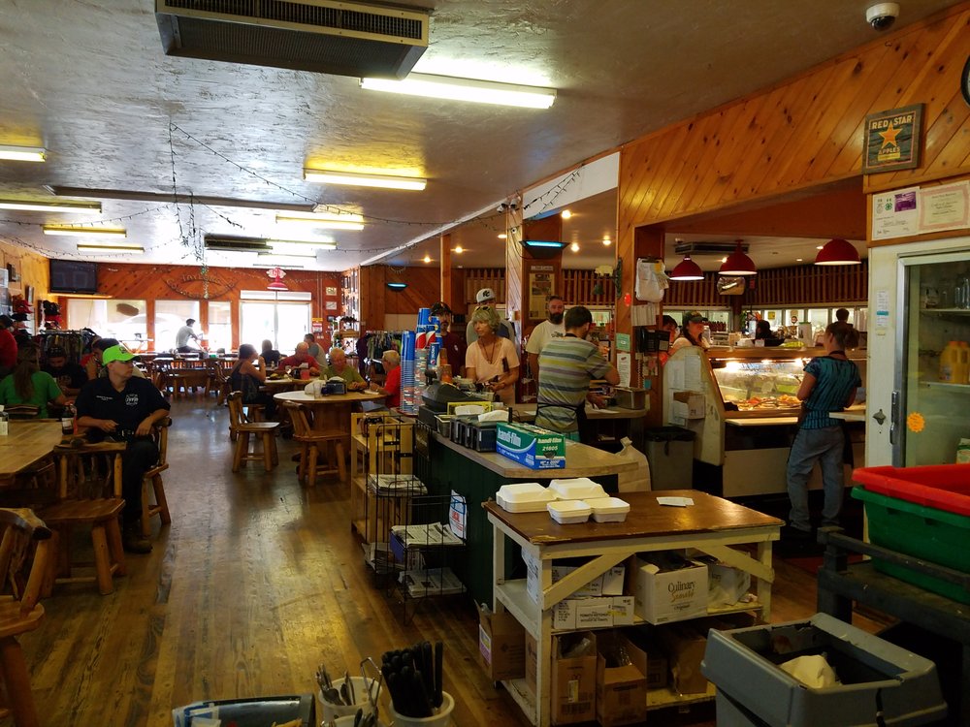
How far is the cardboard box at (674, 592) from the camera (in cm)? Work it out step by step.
Edges: (630, 588), (709, 588)
Physical size: about 32.6 cm
Size in pixels = 709 - 630 = 79 px
Focal length: about 700 px
Distance from the camera = focal length * physical size / size in pixels = 700 * 32.6 / 79 = 288.9 cm
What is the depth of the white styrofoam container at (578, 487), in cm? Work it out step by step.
Edges: (550, 490), (602, 487)
Physical size: about 23.8 cm
Size in pixels = sqrt((602 - 550)^2 + (490 - 487)^2) = 52 px
Distance from the camera = focal length * physical size / size in pixels = 700 * 23.8 / 52 = 320.4 cm
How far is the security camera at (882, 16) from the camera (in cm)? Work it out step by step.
Edges: (864, 15), (898, 15)
Physical size: about 17.5 cm
Size in pixels = 898 - 864 = 34 px
Distance from the camera = focal length * physical size / size in pixels = 700 * 17.5 / 34 = 360.3 cm
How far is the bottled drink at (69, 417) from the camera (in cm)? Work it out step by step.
Edges: (68, 401), (68, 434)
Physical size: about 26.1 cm
Size in pixels = 434 - 401 = 33 px
Distance from the camera = focal length * physical size / size in pixels = 700 * 26.1 / 33 = 553.6 cm
